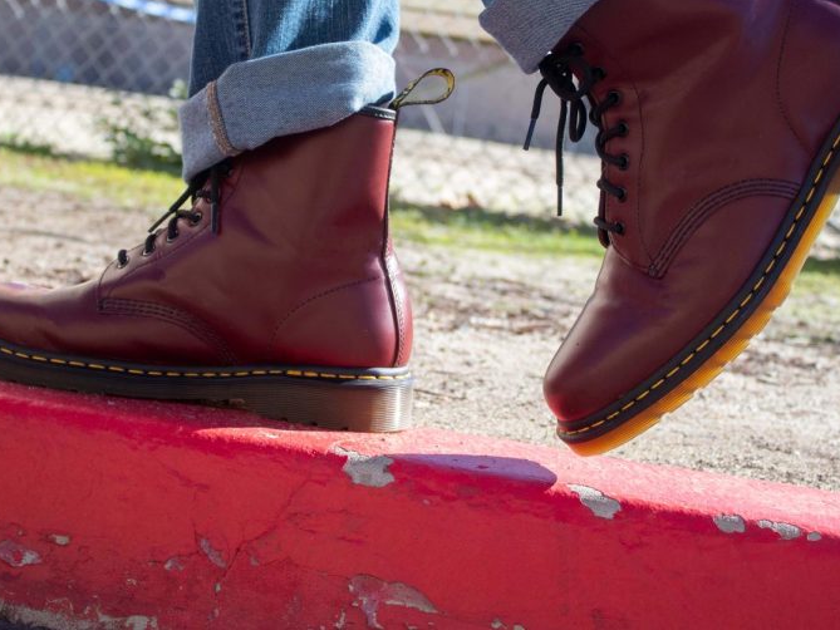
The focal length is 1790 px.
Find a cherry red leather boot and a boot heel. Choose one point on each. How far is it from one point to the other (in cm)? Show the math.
Cherry red leather boot: at (710, 162), depth ≈ 107.9 cm
Boot heel: at (332, 402), depth ≈ 112.2 cm
Gap across the image ≈ 27.2 cm
Depth gap = 112.2 - 107.9 = 4.3 cm
Total distance = √(gap across the image² + depth gap²) = √(27.2² + 4.3²) = 27.5 cm
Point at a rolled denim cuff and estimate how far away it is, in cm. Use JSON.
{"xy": [281, 99], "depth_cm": 110.7}
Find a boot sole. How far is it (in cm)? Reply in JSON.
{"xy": [206, 384], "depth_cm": 114.2}
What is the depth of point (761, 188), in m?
1.071
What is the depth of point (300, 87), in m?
1.105
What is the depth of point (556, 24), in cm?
105.0
